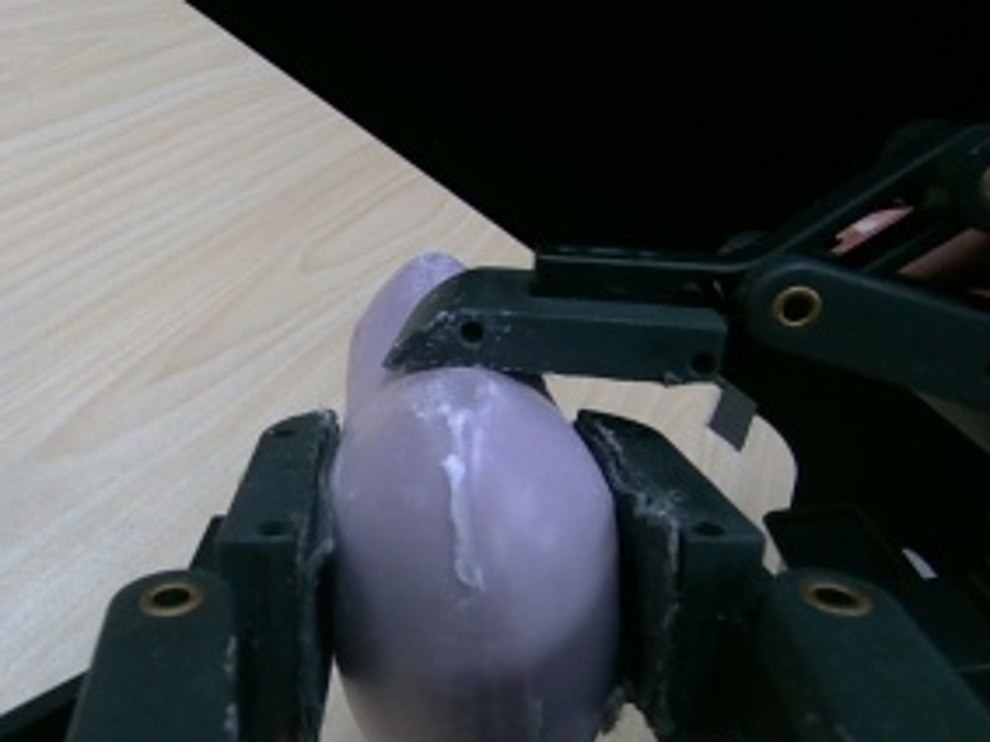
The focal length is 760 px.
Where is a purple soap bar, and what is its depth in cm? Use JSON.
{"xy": [474, 582], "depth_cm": 7.2}
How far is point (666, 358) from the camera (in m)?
0.092
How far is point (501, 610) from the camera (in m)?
0.072
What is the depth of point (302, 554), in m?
0.076
